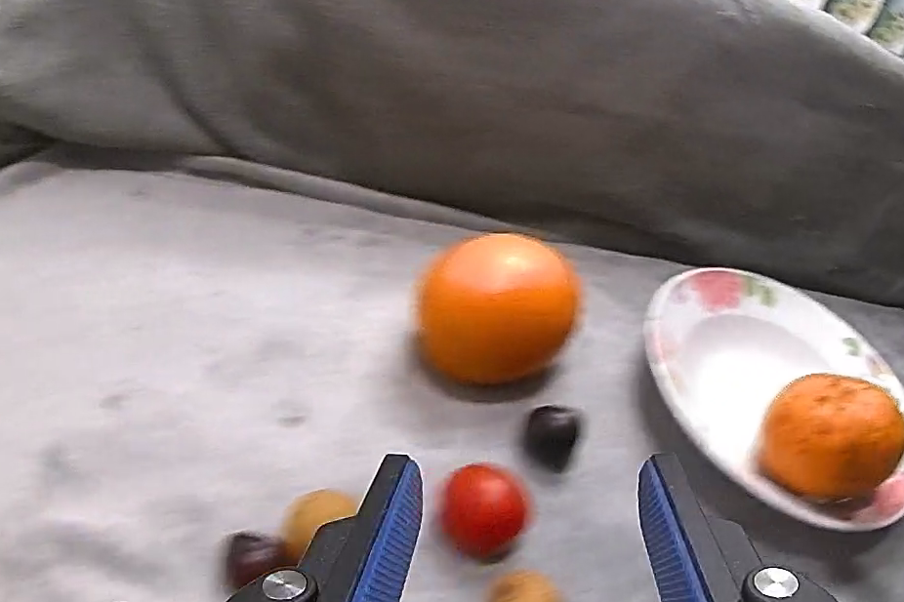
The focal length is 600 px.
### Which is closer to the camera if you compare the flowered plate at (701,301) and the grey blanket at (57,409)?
Checking the flowered plate at (701,301) against the grey blanket at (57,409), the one with less depth is the grey blanket.

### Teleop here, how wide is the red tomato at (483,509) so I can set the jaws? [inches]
The true width of the red tomato at (483,509) is 1.3 inches.

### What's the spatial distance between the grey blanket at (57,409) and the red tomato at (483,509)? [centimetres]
Measured in 3D, the distance from the grey blanket at (57,409) to the red tomato at (483,509) is 17.6 centimetres.

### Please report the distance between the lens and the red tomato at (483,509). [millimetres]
The distance between the lens and the red tomato at (483,509) is 197 millimetres.

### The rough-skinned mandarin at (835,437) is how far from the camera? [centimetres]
In camera coordinates, the rough-skinned mandarin at (835,437) has a depth of 22.9 centimetres.

